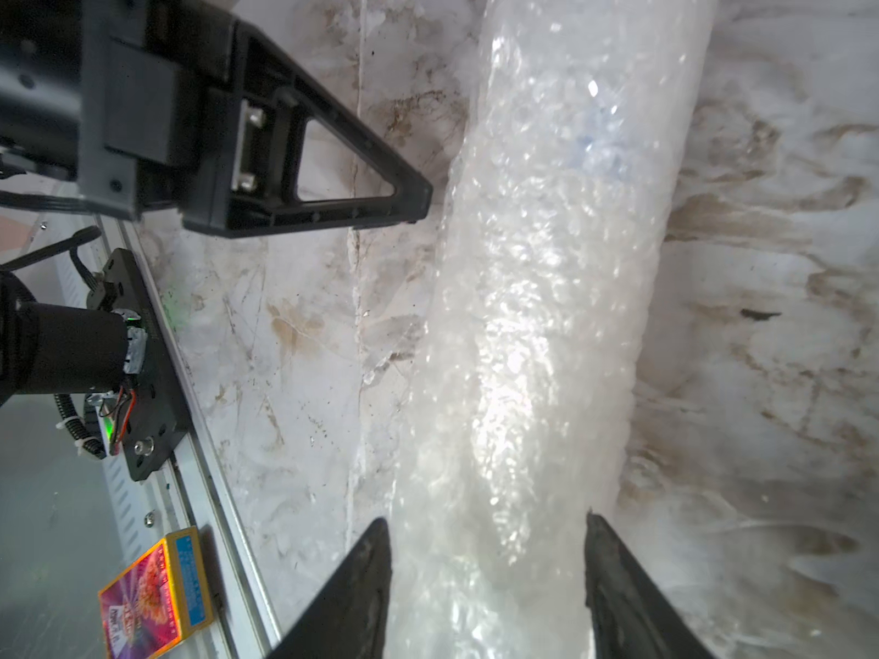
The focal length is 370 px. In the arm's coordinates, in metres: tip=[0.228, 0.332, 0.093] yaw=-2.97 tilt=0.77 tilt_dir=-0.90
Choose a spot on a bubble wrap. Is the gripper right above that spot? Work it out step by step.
Bubble wrap: at (567, 166)
Spot straight below the gripper: (563, 484)
Error right in the image ≈ 0.021 m
Error up in the image ≈ 0.102 m
Image right, in the arm's axes = (cos(yaw), sin(yaw)) = (cos(-2.97), sin(-2.97)) = (-0.985, -0.171)
Image up, in the arm's axes = (-sin(yaw), cos(yaw)) = (0.171, -0.985)
Move = error right * image right + error up * image up = 0.021 * (-0.985, -0.171) + 0.102 * (0.171, -0.985) = (-0.003, -0.104) m
New position = tip + move = (0.228, 0.332) + (-0.003, -0.104) = (0.225, 0.228) m
Distance to move = sqrt((-0.003)^2 + (-0.104)^2) = 0.104 m
Lined up (within 0.02 m)? 0.104 >= 0.02, so no
